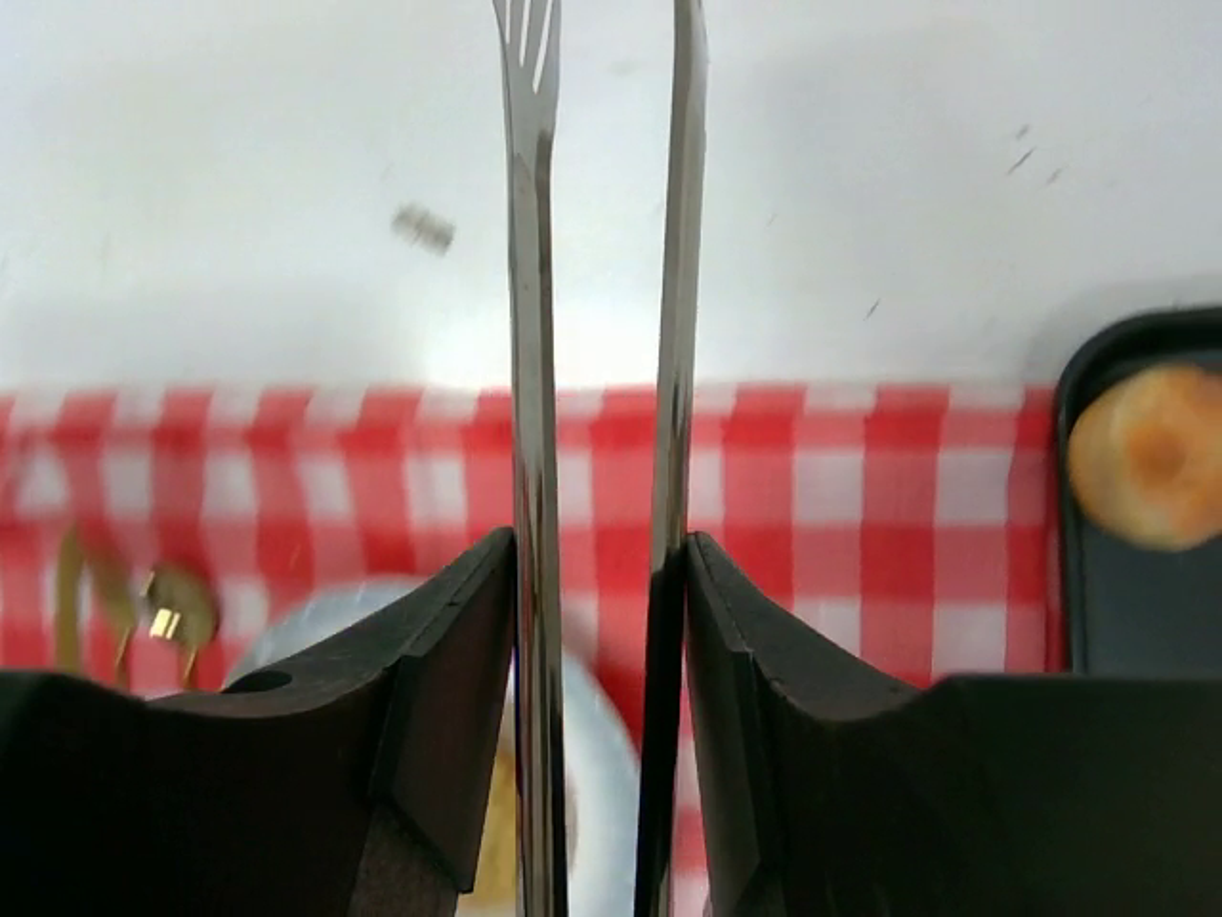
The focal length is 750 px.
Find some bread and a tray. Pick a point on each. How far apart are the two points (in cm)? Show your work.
Bread: at (1142, 459), depth ≈ 25.3 cm
Tray: at (1142, 610), depth ≈ 28.8 cm
Offset in the image plane ≈ 6.4 cm
Depth offset = 28.8 − 25.3 = 3.5 cm
Total distance = √(offset in the image plane² + depth offset²) = √(6.4² + 3.5²) = 7.3 cm
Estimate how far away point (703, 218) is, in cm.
32.4
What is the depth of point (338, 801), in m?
0.061
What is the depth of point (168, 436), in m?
0.367
